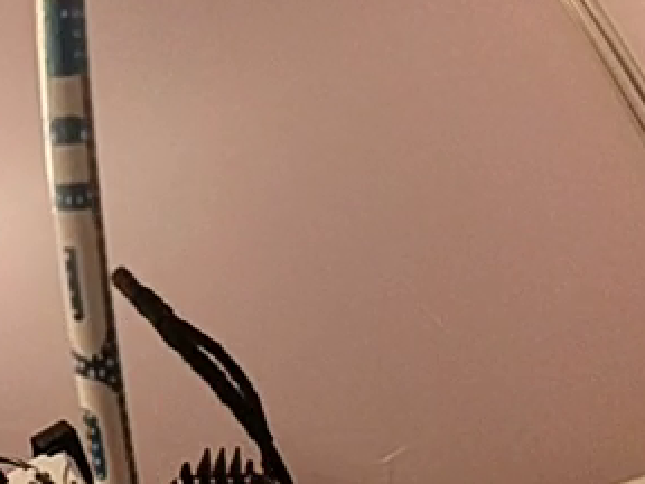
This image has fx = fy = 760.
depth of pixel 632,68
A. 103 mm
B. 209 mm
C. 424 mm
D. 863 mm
D
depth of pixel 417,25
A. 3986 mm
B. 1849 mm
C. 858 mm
C
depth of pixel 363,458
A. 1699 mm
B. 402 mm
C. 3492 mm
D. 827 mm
D
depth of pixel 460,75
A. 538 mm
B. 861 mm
B
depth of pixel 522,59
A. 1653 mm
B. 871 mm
B
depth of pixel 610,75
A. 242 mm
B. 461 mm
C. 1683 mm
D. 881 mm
D
